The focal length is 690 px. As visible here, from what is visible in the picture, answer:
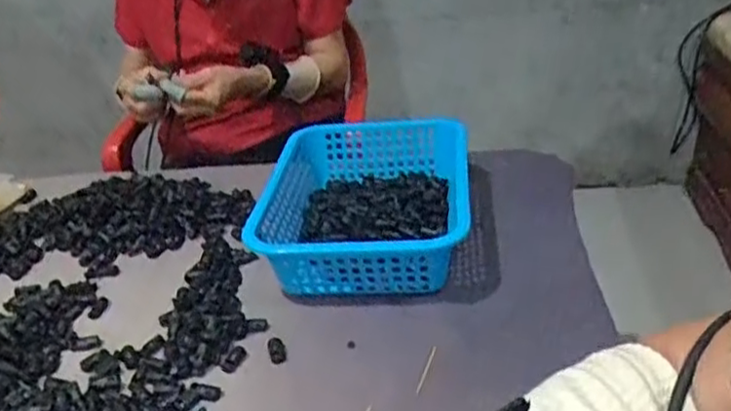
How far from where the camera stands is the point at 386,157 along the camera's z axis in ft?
2.95

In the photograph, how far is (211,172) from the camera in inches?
37.61

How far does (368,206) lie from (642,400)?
0.51 meters

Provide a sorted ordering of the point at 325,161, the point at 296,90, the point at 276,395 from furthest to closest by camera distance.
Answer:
the point at 296,90, the point at 325,161, the point at 276,395

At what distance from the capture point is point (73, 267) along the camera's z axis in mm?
806

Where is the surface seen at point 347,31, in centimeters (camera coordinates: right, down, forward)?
(-2.9, -28.0, 110.3)

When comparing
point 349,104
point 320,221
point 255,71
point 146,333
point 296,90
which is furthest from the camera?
point 349,104

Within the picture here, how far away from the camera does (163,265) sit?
0.79 meters

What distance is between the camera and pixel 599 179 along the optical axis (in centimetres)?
175.8

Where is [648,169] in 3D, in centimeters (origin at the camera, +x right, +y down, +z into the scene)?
(72.8, -9.2, 176.3)

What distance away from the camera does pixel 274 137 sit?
1038 mm

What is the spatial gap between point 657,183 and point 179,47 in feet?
4.31

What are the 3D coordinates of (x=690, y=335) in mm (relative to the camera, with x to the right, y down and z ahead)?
(140, 56, 294)

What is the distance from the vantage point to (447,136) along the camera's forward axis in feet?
2.74

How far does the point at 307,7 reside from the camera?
1.08 metres

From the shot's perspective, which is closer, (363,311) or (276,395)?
(276,395)

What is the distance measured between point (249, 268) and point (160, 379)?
0.16m

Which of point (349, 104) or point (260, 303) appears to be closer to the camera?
point (260, 303)

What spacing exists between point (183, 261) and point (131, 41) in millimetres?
618

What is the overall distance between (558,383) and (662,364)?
0.05m

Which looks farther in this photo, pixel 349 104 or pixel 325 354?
pixel 349 104

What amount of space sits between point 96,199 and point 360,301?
41.6 cm

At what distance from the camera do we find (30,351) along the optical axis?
656mm
